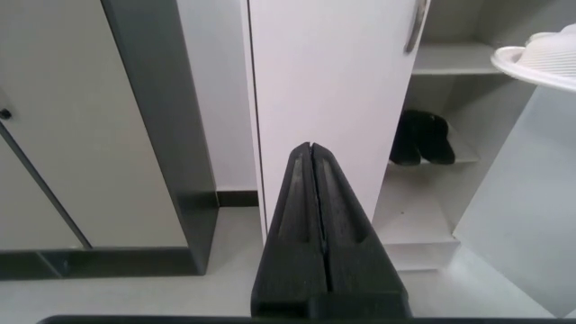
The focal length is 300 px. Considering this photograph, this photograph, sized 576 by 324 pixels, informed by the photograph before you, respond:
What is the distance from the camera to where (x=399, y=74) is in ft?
1.44

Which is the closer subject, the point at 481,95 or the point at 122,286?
the point at 481,95

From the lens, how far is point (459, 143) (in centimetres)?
66.2

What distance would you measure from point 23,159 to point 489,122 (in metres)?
0.86

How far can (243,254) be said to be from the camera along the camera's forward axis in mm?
834

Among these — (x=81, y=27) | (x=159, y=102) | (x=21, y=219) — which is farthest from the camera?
(x=21, y=219)

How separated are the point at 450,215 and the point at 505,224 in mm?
146

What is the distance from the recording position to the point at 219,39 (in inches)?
25.78

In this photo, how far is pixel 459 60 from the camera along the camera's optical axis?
1.684ft

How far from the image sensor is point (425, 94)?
28.73 inches

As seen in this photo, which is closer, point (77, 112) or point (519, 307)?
point (77, 112)

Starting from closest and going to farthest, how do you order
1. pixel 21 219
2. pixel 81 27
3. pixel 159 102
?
pixel 81 27 < pixel 159 102 < pixel 21 219

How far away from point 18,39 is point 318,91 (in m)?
0.41

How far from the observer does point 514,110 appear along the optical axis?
516 millimetres

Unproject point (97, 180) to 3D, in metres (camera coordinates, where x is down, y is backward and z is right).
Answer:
(0.028, -0.559, -0.348)

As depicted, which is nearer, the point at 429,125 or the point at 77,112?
the point at 77,112

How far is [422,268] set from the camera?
30.38 inches

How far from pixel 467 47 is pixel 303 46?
0.37m

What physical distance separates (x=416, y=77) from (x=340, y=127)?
1.107 ft

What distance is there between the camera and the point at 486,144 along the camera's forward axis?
23.26 inches

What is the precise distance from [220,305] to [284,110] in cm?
52.1

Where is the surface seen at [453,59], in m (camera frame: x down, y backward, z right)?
(-0.185, -0.520, 0.295)

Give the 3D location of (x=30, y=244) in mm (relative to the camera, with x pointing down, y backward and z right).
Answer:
(180, -685, -578)
